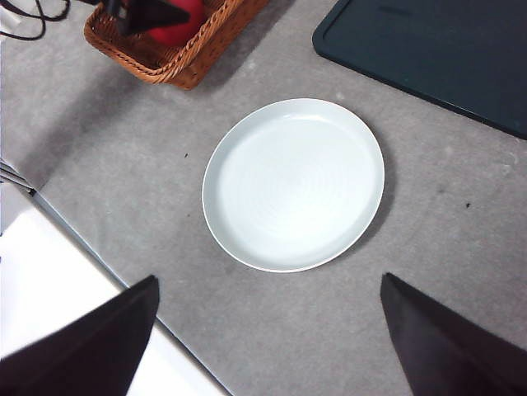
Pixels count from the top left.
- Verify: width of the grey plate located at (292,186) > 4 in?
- yes
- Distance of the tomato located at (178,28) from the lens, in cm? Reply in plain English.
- The distance from the camera to the tomato located at (178,28) is 45.5 cm.
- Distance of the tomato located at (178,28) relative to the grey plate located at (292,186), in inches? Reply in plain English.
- From the grey plate located at (292,186) to the tomato located at (178,28) it is 9.8 in.
